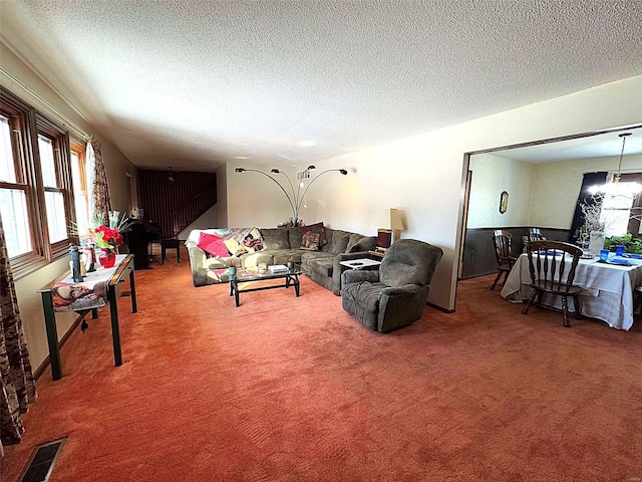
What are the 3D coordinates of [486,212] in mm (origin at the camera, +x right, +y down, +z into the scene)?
(3048, -528, 5270)

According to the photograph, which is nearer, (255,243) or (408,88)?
(408,88)

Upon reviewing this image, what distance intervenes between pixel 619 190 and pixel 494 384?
194 inches

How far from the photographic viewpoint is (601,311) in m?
3.38

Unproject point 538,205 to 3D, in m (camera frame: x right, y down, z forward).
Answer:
(4.47, -0.73, 5.87)

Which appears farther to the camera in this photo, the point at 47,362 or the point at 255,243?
the point at 255,243

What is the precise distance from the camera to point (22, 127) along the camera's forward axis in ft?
7.02

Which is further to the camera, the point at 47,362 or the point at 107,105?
the point at 107,105

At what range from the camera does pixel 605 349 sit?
2.72m

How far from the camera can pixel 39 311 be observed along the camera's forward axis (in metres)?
2.19

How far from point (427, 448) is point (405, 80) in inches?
96.3

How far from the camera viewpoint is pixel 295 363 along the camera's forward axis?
7.94 ft

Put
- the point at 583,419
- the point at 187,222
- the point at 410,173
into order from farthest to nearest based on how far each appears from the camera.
the point at 187,222
the point at 410,173
the point at 583,419

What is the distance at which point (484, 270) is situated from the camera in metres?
5.52

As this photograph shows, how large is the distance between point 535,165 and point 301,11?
6.28 m

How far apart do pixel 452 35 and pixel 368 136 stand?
7.94ft

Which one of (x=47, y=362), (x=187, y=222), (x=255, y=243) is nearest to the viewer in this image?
(x=47, y=362)

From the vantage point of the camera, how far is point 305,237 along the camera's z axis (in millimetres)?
5730

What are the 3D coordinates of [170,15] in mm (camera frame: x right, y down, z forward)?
(-771, -1150, 1457)

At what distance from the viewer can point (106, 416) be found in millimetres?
1787

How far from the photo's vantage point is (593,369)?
2.39 metres

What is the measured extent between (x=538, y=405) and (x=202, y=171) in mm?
9596

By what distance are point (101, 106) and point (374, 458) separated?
3900 millimetres
